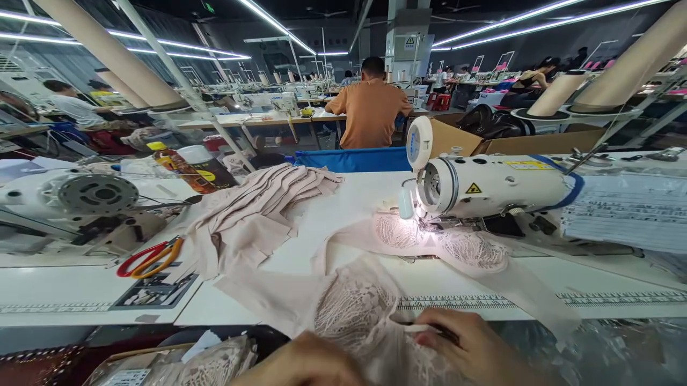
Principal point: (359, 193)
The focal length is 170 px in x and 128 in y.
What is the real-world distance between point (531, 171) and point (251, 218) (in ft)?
1.688

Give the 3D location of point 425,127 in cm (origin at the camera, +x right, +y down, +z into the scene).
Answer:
(9.7, -12.8, 24.8)

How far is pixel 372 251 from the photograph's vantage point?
366 mm

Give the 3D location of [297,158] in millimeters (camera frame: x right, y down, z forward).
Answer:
(-301, -224, 831)

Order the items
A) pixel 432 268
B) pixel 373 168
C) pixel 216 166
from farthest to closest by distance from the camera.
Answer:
pixel 373 168
pixel 216 166
pixel 432 268

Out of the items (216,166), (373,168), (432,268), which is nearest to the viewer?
(432,268)

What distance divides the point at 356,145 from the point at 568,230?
46.74 inches

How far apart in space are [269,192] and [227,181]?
0.246 meters

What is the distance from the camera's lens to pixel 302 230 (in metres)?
0.423

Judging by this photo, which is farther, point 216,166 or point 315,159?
point 315,159

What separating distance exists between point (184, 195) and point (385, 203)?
705 millimetres

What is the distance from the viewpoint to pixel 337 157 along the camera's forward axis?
87.8 cm

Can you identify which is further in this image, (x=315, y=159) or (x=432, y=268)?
(x=315, y=159)

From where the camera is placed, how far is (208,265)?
35.3 cm

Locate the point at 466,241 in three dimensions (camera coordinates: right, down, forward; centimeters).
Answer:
(22.4, 13.4, 35.4)

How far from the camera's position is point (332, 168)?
902mm

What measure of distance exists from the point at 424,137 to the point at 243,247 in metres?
0.463

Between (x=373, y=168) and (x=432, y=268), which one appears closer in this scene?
(x=432, y=268)

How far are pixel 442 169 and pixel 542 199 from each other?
0.136 meters

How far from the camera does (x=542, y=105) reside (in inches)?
15.78

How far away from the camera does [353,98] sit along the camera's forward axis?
1.085 metres

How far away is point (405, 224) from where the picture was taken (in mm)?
407

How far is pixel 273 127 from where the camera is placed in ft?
5.364
